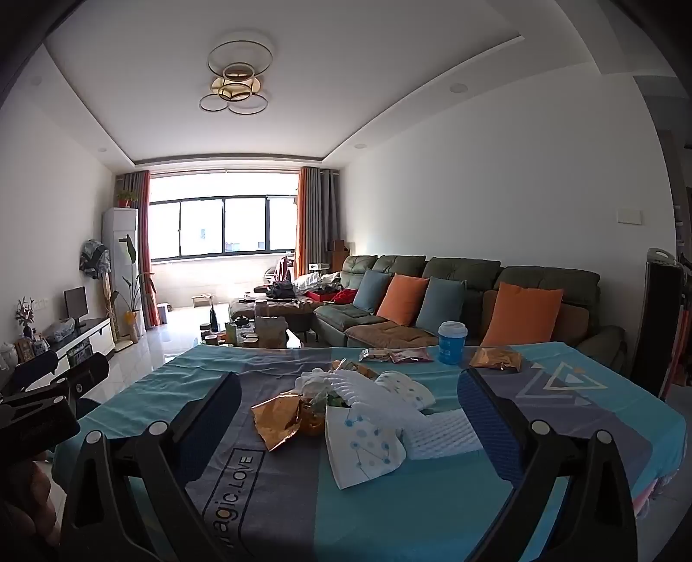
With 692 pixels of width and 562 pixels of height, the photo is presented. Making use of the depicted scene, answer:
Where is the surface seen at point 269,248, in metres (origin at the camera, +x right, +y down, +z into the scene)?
(-1.573, -1.018, 5.026)

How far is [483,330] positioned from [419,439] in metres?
1.45

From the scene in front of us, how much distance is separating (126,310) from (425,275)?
354.1 cm

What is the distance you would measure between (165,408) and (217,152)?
3.71 m

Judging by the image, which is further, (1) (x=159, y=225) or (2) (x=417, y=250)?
(1) (x=159, y=225)

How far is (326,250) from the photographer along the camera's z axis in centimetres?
406.1

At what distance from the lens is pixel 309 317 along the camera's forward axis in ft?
8.73

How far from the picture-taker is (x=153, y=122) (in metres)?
1.66

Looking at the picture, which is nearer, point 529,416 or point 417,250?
point 529,416

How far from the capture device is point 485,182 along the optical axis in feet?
5.60

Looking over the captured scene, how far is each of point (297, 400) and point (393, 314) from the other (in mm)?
1810

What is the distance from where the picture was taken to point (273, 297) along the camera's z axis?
121.22 inches

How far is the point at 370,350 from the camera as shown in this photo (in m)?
0.54

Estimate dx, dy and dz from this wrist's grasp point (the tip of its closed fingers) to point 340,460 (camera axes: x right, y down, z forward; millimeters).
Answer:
(-9, 113, 87)

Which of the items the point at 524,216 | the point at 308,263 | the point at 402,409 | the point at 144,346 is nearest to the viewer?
the point at 402,409

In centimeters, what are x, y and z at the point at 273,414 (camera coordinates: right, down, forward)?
(-9.2, 14.0, 29.6)

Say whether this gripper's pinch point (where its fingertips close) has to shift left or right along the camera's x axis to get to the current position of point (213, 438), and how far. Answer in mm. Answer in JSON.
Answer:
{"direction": "left", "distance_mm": 48}

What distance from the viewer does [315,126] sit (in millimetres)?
2553

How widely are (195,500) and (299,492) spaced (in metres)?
0.10

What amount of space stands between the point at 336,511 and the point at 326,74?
2411mm

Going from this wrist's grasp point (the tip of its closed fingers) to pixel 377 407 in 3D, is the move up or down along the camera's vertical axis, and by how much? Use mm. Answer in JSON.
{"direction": "down", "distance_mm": 70}

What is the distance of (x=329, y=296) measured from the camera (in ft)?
9.59

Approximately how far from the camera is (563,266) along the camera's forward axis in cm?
123.7

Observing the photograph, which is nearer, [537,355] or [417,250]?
[537,355]

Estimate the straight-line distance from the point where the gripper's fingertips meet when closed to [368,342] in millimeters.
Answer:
1582

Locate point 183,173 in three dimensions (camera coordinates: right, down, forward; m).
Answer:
(-2.511, -1.926, 3.128)

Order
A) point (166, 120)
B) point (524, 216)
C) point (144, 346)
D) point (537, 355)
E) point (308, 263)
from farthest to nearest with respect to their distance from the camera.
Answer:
point (308, 263) > point (144, 346) > point (166, 120) > point (524, 216) > point (537, 355)
